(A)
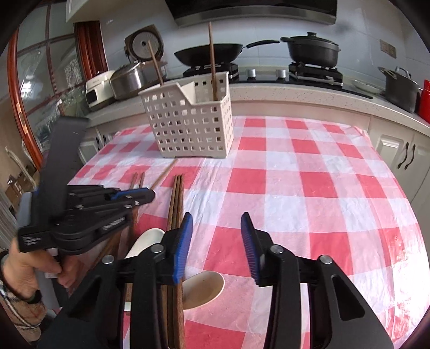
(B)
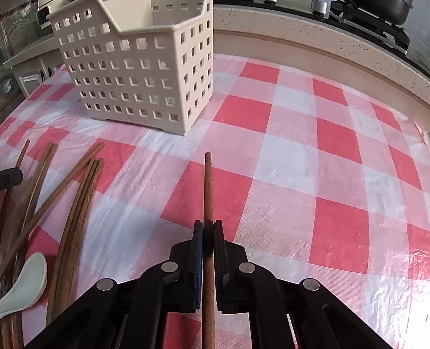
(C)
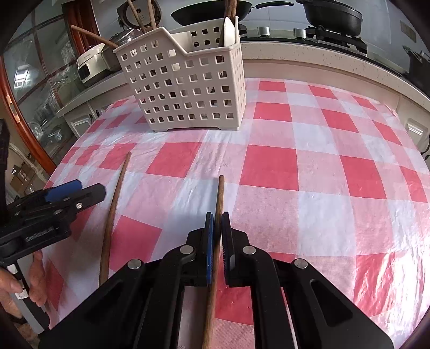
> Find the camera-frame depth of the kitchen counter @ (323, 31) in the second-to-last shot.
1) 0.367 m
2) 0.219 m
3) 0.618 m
2
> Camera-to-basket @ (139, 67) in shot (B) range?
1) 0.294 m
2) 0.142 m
2
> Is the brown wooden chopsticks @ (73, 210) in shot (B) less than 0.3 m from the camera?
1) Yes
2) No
1
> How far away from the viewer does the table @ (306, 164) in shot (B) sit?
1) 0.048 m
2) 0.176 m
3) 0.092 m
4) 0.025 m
2
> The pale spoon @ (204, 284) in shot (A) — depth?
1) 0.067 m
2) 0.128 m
2
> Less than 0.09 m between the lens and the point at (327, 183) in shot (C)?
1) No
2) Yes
1
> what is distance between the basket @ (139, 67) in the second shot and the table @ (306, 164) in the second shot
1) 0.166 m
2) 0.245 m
1
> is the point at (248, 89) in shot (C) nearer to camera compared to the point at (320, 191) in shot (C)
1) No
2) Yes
1
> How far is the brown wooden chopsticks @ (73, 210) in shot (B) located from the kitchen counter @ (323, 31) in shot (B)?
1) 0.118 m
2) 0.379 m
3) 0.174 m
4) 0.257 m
2
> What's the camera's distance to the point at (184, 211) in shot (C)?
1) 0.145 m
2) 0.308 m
1
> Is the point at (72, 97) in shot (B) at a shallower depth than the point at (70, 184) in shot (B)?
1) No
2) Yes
1
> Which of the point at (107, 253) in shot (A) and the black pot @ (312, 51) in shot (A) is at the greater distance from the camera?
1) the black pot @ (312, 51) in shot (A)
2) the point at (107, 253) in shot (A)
1
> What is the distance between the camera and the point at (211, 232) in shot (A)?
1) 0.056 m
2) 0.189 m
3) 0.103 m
2
